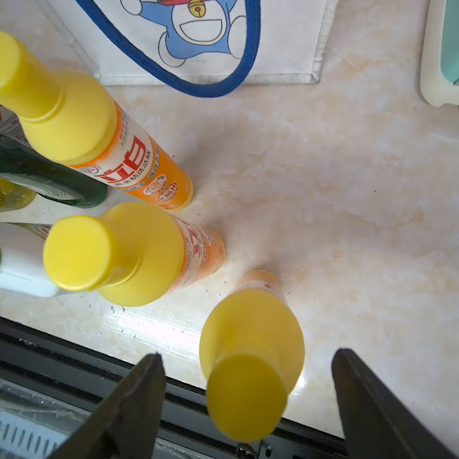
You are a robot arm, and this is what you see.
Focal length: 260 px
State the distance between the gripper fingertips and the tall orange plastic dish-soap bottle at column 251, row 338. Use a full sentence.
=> Distance from the claw tips to the tall orange plastic dish-soap bottle at column 251, row 338 is estimated at 1.2 cm.
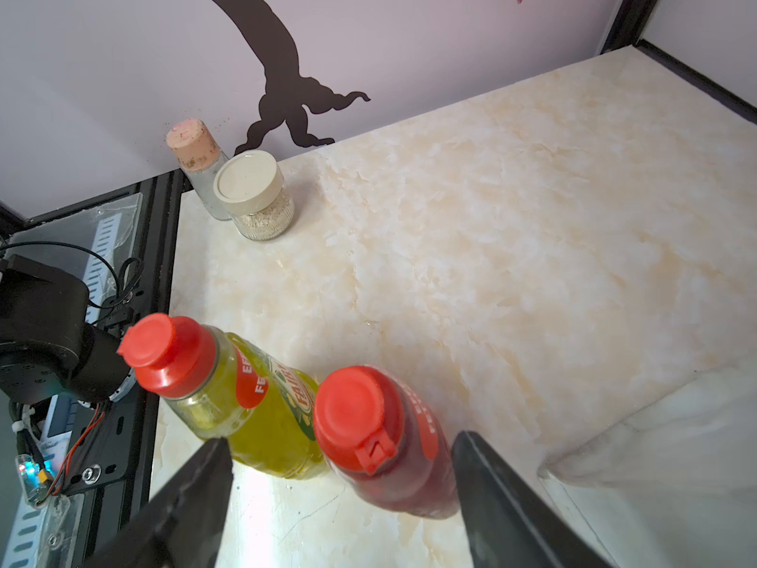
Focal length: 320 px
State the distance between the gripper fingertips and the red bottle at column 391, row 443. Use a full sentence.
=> Distance from the claw tips to the red bottle at column 391, row 443 is estimated at 1.6 cm.
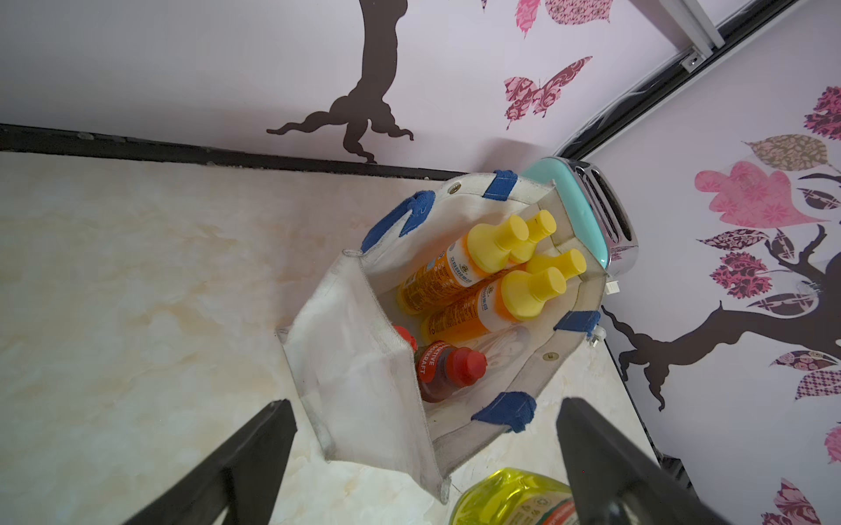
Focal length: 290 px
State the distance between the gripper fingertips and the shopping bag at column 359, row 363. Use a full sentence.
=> Distance from the claw tips to the shopping bag at column 359, row 363 is estimated at 14.4 cm.
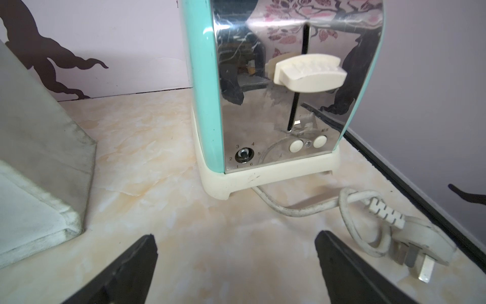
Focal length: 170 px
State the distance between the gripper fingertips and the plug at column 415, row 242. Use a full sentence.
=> Distance from the claw tips to the plug at column 415, row 242 is estimated at 17.0 cm.
